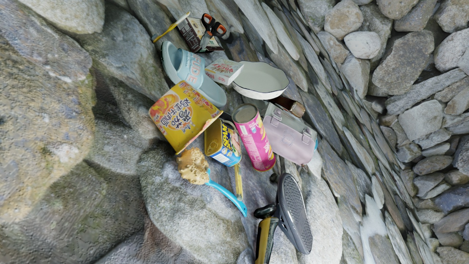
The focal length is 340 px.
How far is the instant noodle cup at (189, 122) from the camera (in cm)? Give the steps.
Opposite edges: (176, 153), (222, 110)
Real size parallel to the image plane ≈ 13.7 cm
Size in pixels = √((222 - 176)² + (153 - 110)²) = 63 px
Depth = focal length × real size / size in pixels = 340 × 13.7 / 63 = 73.9 cm
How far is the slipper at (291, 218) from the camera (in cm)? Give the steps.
Opposite edges: (283, 173), (304, 254)
Real size parallel to the image plane ≈ 23.5 cm
Size in pixels = √((304 - 283)² + (254 - 173)²) = 84 px
Depth = focal length × real size / size in pixels = 340 × 23.5 / 84 = 95.1 cm
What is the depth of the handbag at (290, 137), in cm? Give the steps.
Opposite edges: (263, 120), (316, 148)
Real size parallel to the image plane ≈ 19.5 cm
Size in pixels = √((316 - 263)² + (148 - 120)²) = 60 px
Depth = focal length × real size / size in pixels = 340 × 19.5 / 60 = 110.5 cm
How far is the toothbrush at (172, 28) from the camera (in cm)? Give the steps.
Opposite edges: (152, 40), (190, 12)
Real size parallel to the image plane ≈ 13.1 cm
Size in pixels = √((190 - 152)² + (40 - 12)²) = 47 px
Depth = focal length × real size / size in pixels = 340 × 13.1 / 47 = 94.8 cm
